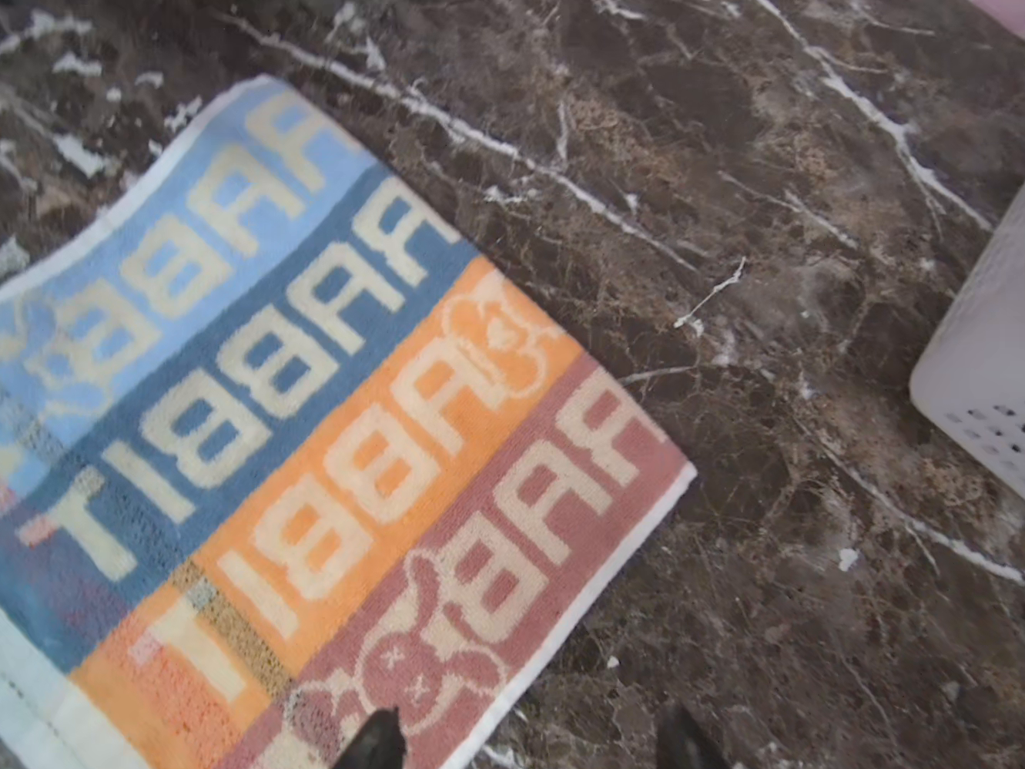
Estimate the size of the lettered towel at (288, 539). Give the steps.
Real size ≈ 26.8 cm
Edges: (39, 263), (478, 750)
Apparent size = √((478 - 39)² + (750 - 263)²) = 656 px
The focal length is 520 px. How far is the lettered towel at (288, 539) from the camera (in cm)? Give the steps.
Depth = focal length × real size / apparent size = 520 × 26.8 / 656 = 21.2 cm
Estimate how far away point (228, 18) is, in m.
0.27
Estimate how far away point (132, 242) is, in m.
0.23
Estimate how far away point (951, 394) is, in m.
0.23
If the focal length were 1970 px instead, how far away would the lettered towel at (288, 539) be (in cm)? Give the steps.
Depth = focal length × real size / apparent size = 1970 × 26.8 / 656 = 80.5 cm
